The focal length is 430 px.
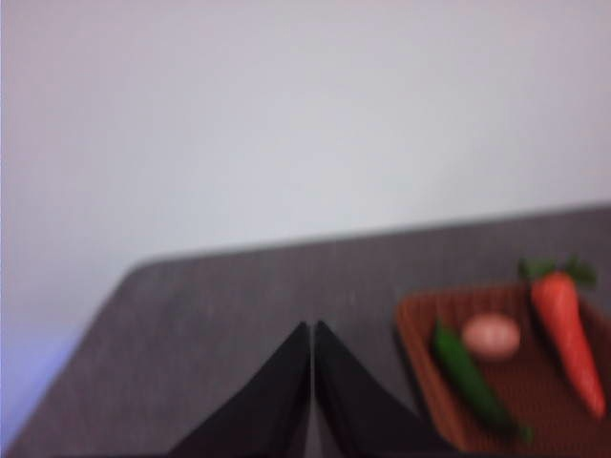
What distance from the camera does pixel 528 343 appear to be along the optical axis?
18.58 inches

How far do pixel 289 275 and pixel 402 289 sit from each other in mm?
178

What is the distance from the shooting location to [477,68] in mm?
679

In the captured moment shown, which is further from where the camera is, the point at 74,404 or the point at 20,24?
the point at 20,24

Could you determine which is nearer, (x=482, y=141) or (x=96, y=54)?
(x=96, y=54)

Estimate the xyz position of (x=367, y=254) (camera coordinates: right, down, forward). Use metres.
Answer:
(0.090, 0.041, 0.716)

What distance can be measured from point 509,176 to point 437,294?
0.365 metres

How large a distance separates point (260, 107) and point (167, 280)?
12.52 inches

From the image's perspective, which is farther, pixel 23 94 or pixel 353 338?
pixel 23 94

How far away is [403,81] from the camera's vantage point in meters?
0.682

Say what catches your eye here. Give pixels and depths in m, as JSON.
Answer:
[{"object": "green pepper", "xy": [469, 376], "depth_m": 0.410}, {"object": "brown wicker basket", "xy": [536, 382], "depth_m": 0.423}]

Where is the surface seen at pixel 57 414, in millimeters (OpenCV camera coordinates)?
(-276, 201, 471)

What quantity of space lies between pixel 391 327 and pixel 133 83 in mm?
524

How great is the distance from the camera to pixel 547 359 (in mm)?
447

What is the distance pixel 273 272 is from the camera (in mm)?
697

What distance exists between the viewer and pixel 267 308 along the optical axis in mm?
607

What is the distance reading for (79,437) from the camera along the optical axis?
0.440m

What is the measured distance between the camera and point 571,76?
68.9 centimetres
